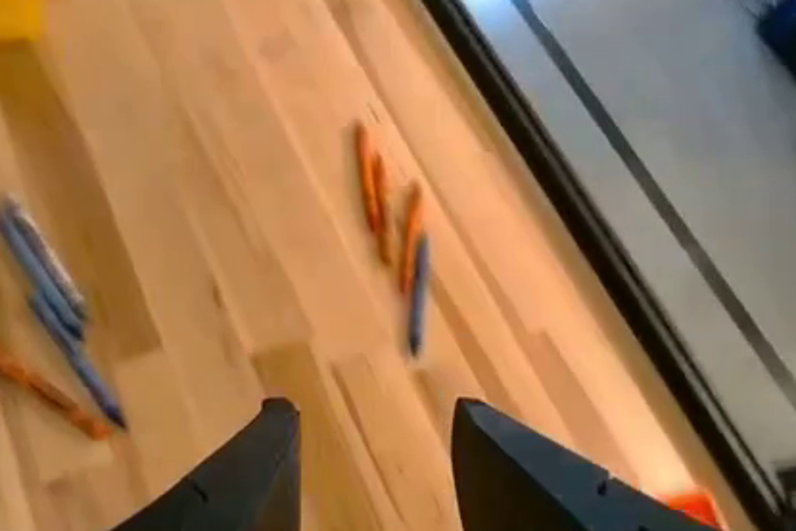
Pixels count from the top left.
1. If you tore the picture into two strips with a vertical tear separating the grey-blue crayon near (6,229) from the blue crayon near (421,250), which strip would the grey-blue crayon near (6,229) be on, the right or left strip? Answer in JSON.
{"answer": "left"}
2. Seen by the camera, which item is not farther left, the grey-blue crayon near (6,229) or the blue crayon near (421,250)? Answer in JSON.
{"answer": "the blue crayon"}
